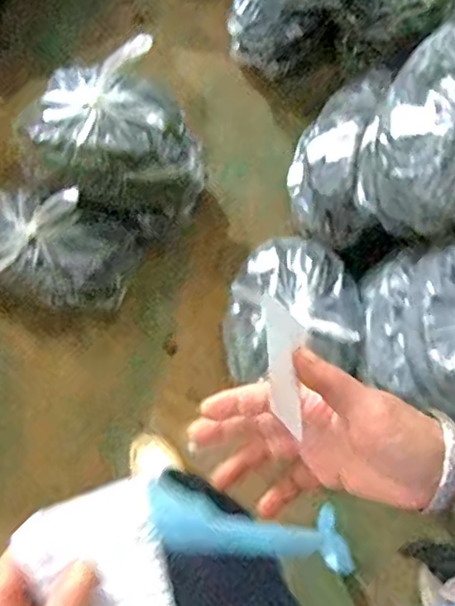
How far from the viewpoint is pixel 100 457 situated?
1.336 metres

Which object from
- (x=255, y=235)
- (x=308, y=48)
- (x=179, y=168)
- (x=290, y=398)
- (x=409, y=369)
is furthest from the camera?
(x=255, y=235)

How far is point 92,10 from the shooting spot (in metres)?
1.595

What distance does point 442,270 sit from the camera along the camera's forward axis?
104.4 centimetres

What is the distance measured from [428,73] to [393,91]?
0.063 m

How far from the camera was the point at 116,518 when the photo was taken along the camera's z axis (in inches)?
13.82

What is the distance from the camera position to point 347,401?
0.363 m

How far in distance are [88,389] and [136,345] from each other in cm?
13.6

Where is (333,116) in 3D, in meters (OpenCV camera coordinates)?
(0.225, -0.394, 1.272)

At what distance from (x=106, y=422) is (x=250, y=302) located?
0.405 metres

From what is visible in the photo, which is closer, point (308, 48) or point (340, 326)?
point (340, 326)

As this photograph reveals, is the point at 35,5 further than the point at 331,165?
Yes

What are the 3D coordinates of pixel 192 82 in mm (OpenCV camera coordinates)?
(-91, -572, 1534)

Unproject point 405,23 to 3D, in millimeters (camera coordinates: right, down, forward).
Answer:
(366, -573, 1216)

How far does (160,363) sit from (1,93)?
0.802 meters

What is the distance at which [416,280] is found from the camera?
108.7 centimetres

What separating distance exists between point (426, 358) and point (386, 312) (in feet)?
0.449

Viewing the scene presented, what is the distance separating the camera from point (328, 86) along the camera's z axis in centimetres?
140.8

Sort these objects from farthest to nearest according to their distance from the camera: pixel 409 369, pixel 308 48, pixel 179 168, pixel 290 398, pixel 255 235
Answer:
pixel 255 235 > pixel 308 48 > pixel 179 168 > pixel 409 369 > pixel 290 398

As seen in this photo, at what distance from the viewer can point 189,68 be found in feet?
4.951

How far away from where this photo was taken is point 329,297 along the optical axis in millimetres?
1255

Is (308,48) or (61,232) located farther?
(308,48)

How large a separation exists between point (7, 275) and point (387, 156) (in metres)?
0.775
